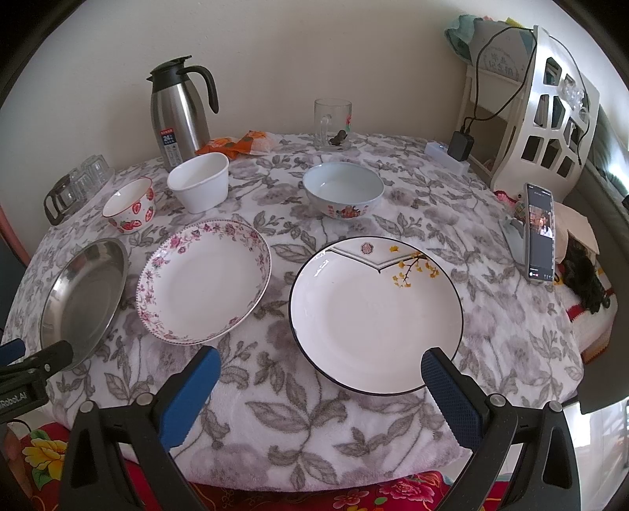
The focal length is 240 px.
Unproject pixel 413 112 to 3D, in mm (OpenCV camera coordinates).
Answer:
(272, -474, 538)

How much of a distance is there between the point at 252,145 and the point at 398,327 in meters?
0.45

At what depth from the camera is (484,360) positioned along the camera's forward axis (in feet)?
0.71

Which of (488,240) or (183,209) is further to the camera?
(183,209)

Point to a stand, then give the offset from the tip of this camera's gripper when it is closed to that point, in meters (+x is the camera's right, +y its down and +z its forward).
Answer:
(516,241), offset (0.363, -0.102, 0.201)

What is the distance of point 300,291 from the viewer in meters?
0.24

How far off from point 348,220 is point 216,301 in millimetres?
211

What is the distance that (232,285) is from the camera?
274 mm

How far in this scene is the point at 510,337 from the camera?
231 millimetres

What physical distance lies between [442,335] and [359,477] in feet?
0.54

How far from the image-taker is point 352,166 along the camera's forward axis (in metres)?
0.35

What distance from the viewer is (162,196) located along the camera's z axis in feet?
1.29

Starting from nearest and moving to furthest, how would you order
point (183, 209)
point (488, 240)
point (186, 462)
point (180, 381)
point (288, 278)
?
point (180, 381), point (186, 462), point (288, 278), point (488, 240), point (183, 209)

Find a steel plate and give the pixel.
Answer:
[83, 299]

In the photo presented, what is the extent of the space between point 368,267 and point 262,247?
12.9 centimetres

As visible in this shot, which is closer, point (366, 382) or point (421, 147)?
point (366, 382)

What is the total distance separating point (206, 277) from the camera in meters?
0.28

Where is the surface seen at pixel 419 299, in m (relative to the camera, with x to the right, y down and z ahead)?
(0.116, 0.026, 0.262)

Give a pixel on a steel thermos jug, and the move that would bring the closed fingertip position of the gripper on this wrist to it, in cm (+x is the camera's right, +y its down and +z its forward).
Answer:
(177, 114), offset (-29.7, -37.7, 22.7)

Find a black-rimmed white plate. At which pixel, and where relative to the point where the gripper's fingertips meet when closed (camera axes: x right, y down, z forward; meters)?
[376, 315], offset (0.060, 0.004, 0.124)

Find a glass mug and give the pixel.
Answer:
[332, 124]

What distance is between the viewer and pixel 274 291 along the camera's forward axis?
0.27 m

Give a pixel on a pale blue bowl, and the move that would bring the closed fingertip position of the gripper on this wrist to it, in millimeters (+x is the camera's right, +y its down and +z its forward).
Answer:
(342, 189), offset (36, -172, 225)
